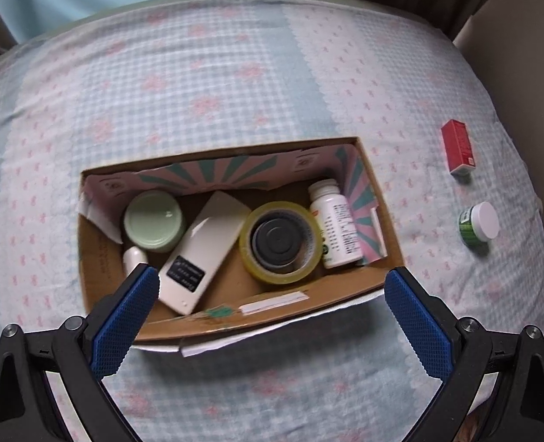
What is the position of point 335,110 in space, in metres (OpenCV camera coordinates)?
(0.113, -0.193, 0.435)

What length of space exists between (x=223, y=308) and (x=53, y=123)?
445 mm

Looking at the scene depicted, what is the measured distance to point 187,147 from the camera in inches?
14.65

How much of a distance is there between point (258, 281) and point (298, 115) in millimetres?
269

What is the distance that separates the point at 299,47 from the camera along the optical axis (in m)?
0.471

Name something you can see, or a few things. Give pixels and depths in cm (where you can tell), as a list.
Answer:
- red carton (458, 147): 42.0 cm
- small white case (135, 258)
- white pill bottle (336, 229): 32.1 cm
- yellow tape roll (282, 242): 30.9 cm
- cardboard box (99, 247): 25.3 cm
- white lid (478, 223): 36.4 cm

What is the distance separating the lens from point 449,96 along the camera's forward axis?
514 mm

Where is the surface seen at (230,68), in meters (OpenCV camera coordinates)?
(-0.077, -0.277, 0.427)

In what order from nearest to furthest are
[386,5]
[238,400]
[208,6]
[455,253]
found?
[238,400], [455,253], [208,6], [386,5]

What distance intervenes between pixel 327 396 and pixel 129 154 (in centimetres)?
44.7

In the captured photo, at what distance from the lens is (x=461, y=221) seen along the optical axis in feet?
1.312

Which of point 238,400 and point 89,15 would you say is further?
point 89,15

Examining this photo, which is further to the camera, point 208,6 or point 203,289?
point 208,6

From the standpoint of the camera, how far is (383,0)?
0.556m

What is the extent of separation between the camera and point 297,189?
364 millimetres

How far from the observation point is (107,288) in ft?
0.817

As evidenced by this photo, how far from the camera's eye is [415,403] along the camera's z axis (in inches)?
11.80

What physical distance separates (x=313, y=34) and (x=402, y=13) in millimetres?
409
